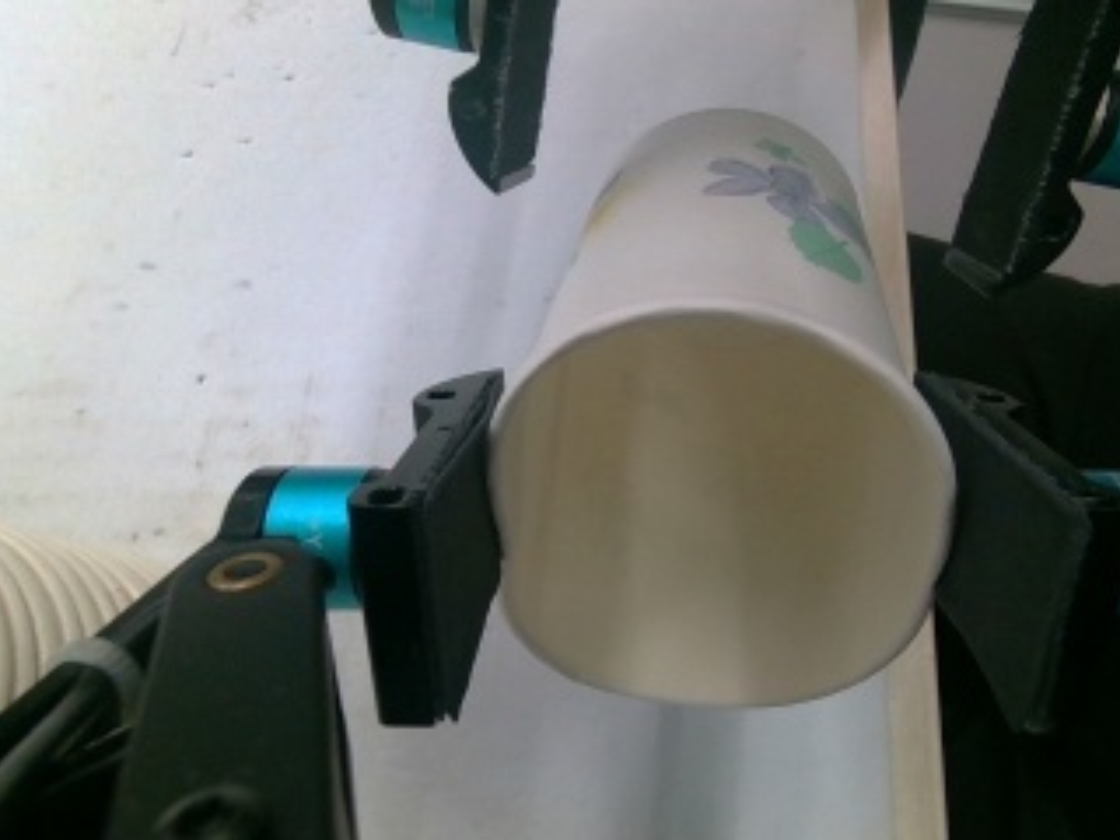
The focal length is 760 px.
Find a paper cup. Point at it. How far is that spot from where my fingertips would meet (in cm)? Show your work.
Where the fingertips would meet: pixel (705, 469), depth ≈ 11.4 cm
Paper cup: pixel (726, 477), depth ≈ 7.9 cm
Forward = object depth - fingertip depth = 7.9 - 11.4 = -3.5 cm
Right of the fingertips ≈ -0.1 cm
Down from the fingertips ≈ -0.1 cm
Total distance = √(forward² + right² + down²) = √((-3.5)² + (-0.1)² + (-0.1)²) = 3.5 cm
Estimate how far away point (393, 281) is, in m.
0.234
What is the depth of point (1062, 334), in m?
0.335
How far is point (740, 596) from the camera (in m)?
0.085
